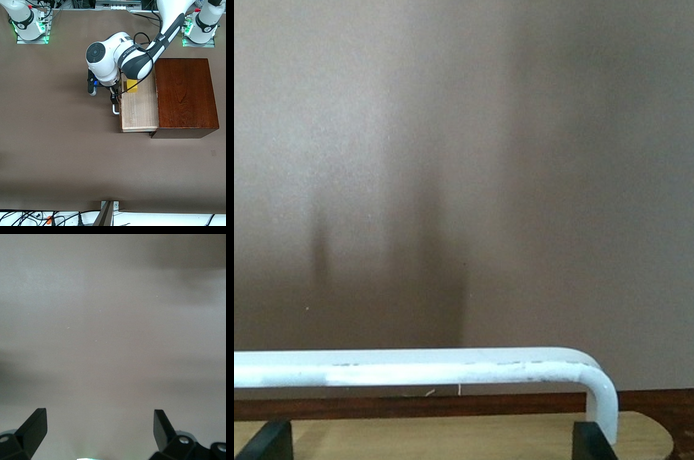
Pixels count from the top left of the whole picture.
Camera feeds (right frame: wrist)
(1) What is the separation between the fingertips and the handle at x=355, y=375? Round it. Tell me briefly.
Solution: Measured at the fingertips, my distance to the handle at x=355, y=375 is 0.04 m.
